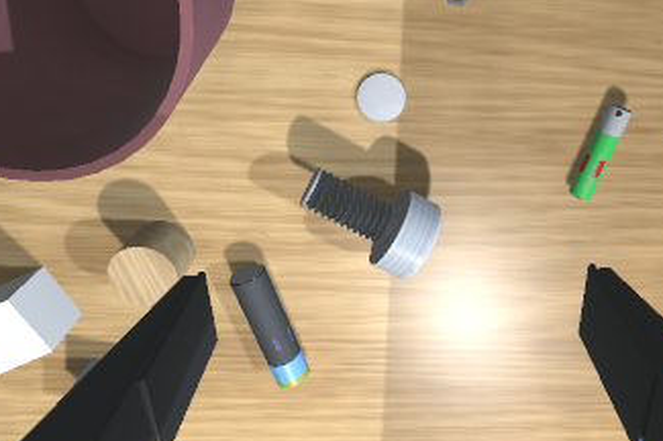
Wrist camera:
> The block @ (19,321): how do the jaws need to move on all three axes to get there? No need to be exact. Answer in a sentence.
In gripper coordinates, the offset from the fingertips to the block @ (19,321) is 0.17 m left, 0.09 m down and 0.13 m forward.
> What's the approach distance from the fingertips to the cylinder? No need to be exact. Answer in a sentence.
Along the gripper's pointing direction, the cylinder lies ahead of the fingertips by 0.13 m.
> The distance from the gripper fingertips to the coin @ (382,96) is what? No need to be exact. Tell me briefly.
Measured from the fingertips, the coin @ (382,96) is 0.16 m away.
> How far must the arm move sideways so the gripper is aligned with the battery @ (270,325)? No need to be exact. Answer in a sentence.
The TCP must translate sideways to align with the battery @ (270,325), by 0.06 m left.
> from the fingertips, is the battery @ (600,152) under 0.1 m away
No.
> how far forward must the claw go to be level with the bolt
No need to be exact. Answer in a sentence.
The approach-axis offset between the TCP and the bolt is 0.14 m.
